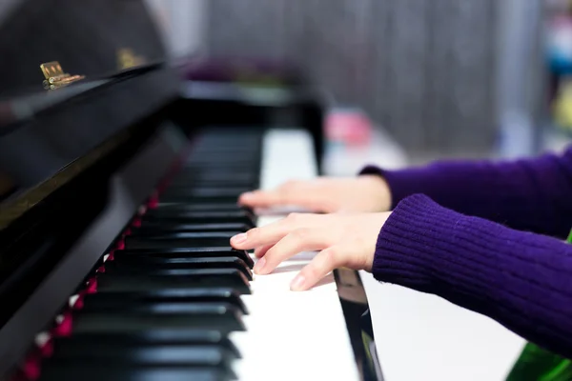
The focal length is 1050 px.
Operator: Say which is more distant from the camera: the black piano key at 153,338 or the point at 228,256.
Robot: the point at 228,256
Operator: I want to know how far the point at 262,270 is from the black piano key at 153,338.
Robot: 4.7in
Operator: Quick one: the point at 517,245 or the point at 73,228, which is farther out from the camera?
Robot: the point at 73,228
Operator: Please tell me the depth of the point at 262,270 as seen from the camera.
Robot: 25.2in
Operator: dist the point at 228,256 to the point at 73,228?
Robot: 5.1in
